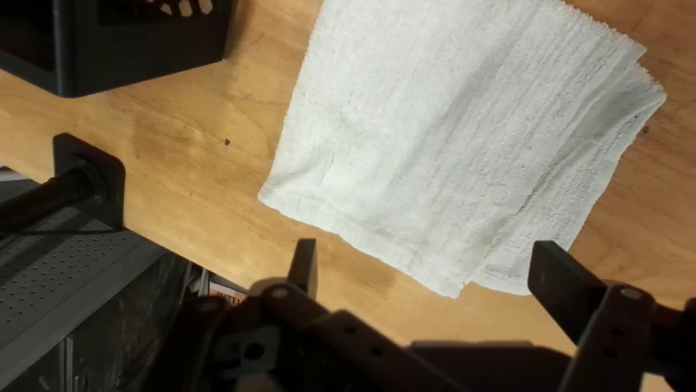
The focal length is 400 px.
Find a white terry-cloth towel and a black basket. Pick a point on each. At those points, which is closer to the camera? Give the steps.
White terry-cloth towel: pixel (474, 104), depth ≈ 25.9 cm
Black basket: pixel (85, 47), depth ≈ 18.2 cm
Depths: 18.2 < 25.9
Closer to the camera: black basket
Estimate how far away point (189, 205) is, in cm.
38.3
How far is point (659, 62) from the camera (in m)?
0.228
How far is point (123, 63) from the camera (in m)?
0.209
